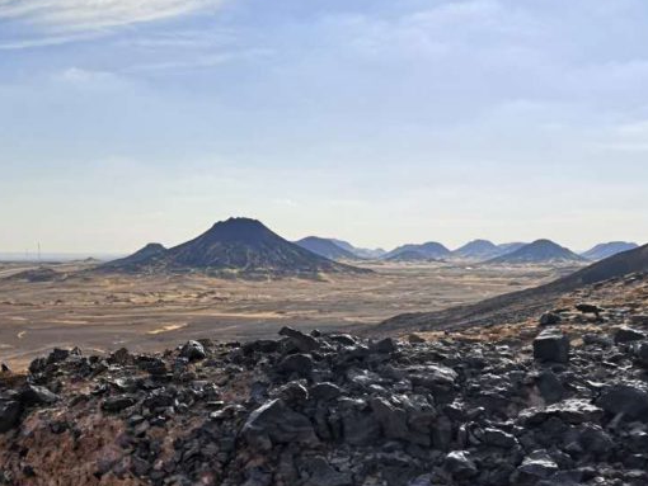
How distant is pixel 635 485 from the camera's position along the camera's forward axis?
336 inches

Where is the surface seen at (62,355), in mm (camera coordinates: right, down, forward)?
(-5157, 2242, 13386)

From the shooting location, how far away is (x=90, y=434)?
967 cm

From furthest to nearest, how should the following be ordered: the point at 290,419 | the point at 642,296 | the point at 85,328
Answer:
the point at 85,328, the point at 642,296, the point at 290,419

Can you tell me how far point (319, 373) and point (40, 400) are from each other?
4.57 metres

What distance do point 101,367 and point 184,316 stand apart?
63847mm

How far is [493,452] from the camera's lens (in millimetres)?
9406

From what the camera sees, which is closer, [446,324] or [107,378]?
[107,378]

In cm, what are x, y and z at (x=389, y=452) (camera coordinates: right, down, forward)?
(83, 276, 924)

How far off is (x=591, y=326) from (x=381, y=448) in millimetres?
8352

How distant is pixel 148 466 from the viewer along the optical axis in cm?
899

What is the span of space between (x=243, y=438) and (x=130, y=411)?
2000 mm

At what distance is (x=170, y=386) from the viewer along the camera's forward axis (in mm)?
11083

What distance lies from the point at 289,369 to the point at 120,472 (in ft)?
10.9

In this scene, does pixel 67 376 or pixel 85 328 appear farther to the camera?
pixel 85 328

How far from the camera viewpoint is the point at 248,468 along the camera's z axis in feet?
28.9

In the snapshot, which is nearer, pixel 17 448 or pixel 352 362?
pixel 17 448

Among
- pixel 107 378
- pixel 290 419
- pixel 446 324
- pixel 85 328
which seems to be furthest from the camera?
pixel 85 328

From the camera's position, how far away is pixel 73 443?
959 cm

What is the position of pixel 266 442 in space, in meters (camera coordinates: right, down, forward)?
(-0.77, 2.63, 9.11)

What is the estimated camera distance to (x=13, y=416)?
34.5 feet

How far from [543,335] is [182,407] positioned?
7111 mm

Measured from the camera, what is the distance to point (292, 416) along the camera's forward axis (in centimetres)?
955
